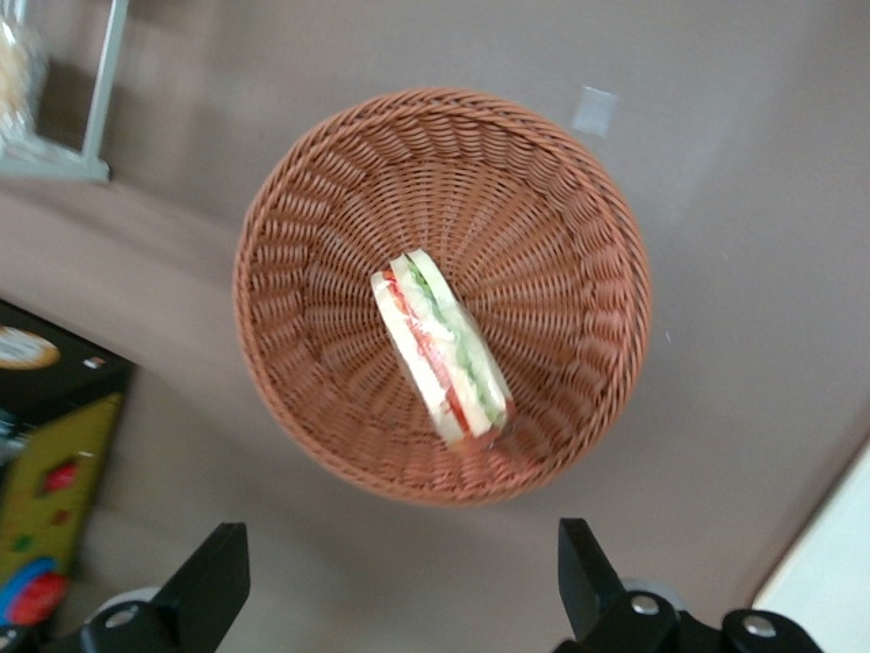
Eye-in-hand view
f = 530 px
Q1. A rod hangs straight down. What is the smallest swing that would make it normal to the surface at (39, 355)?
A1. 89°

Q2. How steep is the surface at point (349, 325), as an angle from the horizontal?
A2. 6°

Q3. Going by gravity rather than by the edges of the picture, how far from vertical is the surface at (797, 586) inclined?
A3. 87°

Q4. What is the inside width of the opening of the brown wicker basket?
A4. 27.4 centimeters

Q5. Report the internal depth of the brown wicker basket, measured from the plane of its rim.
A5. 4.5 centimeters

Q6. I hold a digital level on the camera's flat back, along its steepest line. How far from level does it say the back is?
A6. 14°

